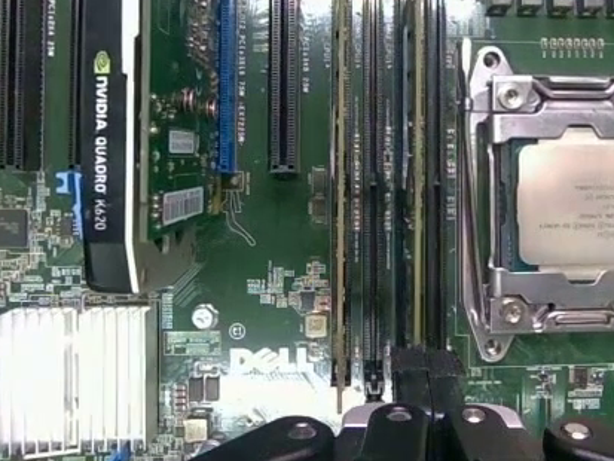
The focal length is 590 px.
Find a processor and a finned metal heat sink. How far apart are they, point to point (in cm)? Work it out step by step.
Processor: pixel (580, 207), depth: about 18.9 cm
Finned metal heat sink: pixel (69, 379), depth: about 17.3 cm
Offset in the image plane: about 16.4 cm
Depth offset = 18.9 - 17.3 = 1.6 cm
Straight-line distance = sqrt(offset in the image plane^2 + depth offset^2) = sqrt(16.4^2 + 1.6^2) = 16.5 cm
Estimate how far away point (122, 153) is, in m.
0.119
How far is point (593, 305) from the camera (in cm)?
19.0
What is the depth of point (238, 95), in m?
0.190
